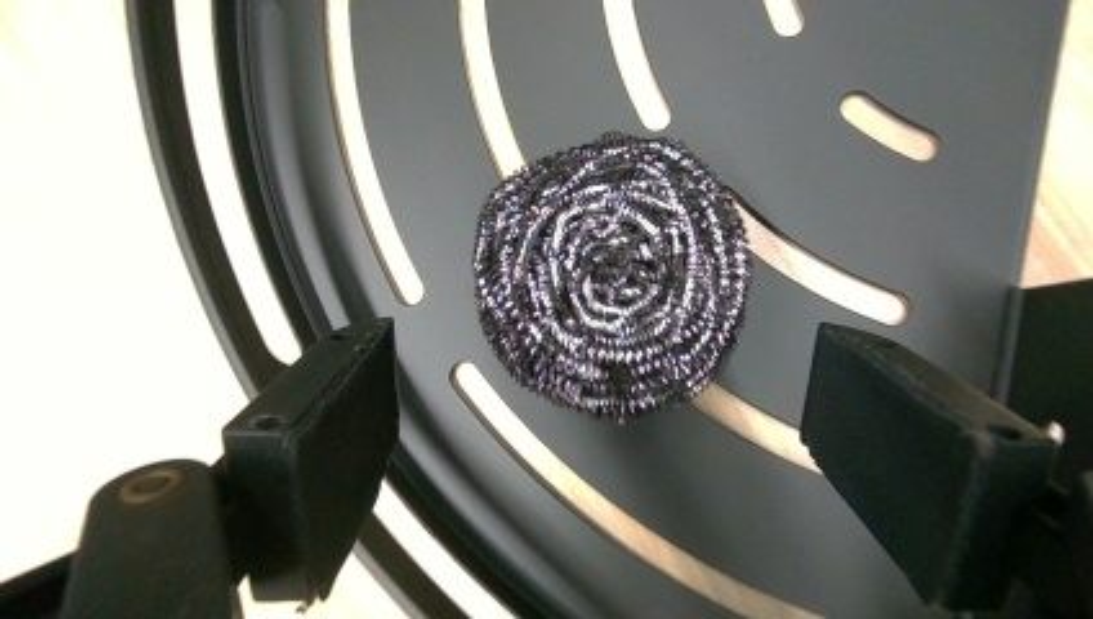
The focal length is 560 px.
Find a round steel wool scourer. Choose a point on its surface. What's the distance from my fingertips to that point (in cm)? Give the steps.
Where the fingertips would meet: at (589, 341), depth: about 11.2 cm
Round steel wool scourer: at (612, 264), depth: about 10.9 cm
Forward = object depth - fingertip depth = 10.9 - 11.2 = -0.3 cm
Right of the fingertips: about 0.4 cm
Down from the fingertips: about -1.5 cm
Distance = sqrt(forward^2 + right^2 + down^2) = sqrt((-0.3)^2 + 0.4^2 + (-1.5)^2) = 1.6 cm
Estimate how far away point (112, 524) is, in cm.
5.5
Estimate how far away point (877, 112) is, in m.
0.140
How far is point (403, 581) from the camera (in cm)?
15.1
